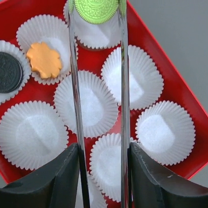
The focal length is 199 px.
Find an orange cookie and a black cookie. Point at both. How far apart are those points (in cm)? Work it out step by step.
Orange cookie: at (44, 59), depth ~ 23.2 cm
Black cookie: at (1, 71), depth ~ 22.4 cm
Gap in the image plane ~ 5.0 cm
Depth gap = 23.2 - 22.4 = 0.8 cm
Distance = sqrt(gap in the image plane**2 + depth gap**2) = sqrt(5.0**2 + 0.8**2) = 5.1 cm
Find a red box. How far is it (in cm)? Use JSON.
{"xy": [202, 122], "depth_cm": 22.1}
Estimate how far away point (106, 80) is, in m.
0.246
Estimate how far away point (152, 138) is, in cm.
25.5
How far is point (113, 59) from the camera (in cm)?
23.2
